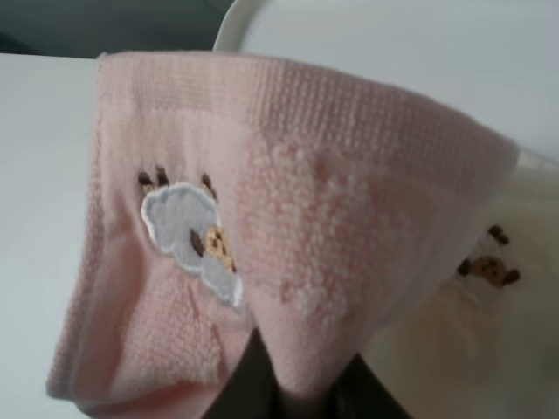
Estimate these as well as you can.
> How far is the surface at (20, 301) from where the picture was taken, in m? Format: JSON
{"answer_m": 0.440}
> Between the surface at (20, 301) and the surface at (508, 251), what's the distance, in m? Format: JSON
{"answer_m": 0.381}
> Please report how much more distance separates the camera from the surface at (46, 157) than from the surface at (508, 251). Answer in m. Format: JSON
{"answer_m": 0.212}
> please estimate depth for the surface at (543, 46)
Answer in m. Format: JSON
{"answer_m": 0.239}
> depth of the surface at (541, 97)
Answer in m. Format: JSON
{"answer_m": 0.237}
